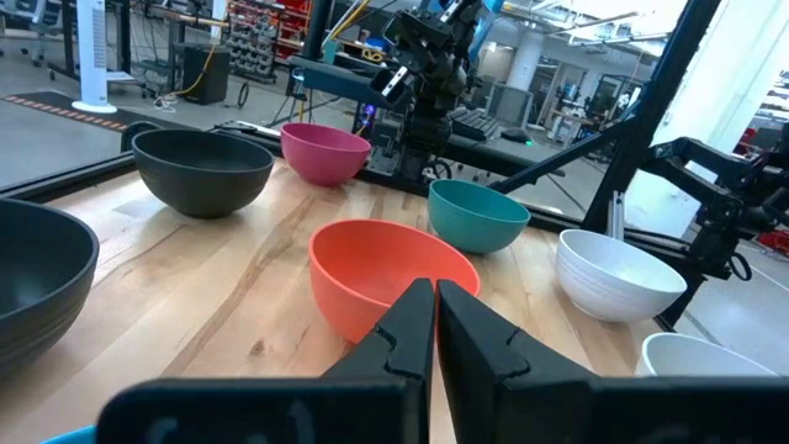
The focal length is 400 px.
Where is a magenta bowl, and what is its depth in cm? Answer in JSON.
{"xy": [329, 168], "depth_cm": 58.1}
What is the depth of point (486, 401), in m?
0.064
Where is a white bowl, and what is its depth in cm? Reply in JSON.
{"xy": [678, 355], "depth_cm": 33.8}
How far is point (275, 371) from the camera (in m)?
0.278
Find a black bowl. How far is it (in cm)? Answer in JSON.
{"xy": [190, 185], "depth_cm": 41.2}
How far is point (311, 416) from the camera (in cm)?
3.5
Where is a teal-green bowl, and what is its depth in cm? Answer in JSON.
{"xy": [477, 223], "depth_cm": 49.9}
